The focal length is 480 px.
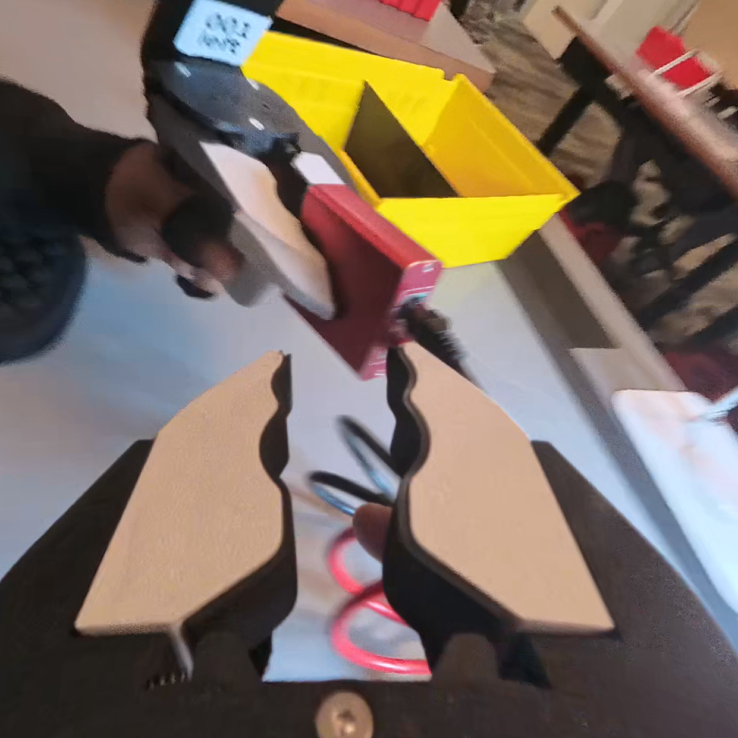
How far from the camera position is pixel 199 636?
0.199ft

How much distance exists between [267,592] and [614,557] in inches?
2.03

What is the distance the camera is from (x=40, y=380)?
0.266 metres

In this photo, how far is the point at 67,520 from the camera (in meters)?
0.074

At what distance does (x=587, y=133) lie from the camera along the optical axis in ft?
12.762

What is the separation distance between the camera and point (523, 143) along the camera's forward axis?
54.4 centimetres

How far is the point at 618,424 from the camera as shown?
0.493 metres

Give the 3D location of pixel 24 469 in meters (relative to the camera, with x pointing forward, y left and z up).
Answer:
(0.237, 0.179, -0.052)

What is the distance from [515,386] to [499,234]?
0.163 m

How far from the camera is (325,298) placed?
7.79 inches

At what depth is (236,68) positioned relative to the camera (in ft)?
0.834

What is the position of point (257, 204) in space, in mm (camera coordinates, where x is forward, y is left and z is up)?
(201, 48, 68)

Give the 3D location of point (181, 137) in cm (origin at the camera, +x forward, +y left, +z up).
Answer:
(20.4, 8.1, 9.9)

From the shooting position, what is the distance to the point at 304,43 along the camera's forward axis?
0.445 metres
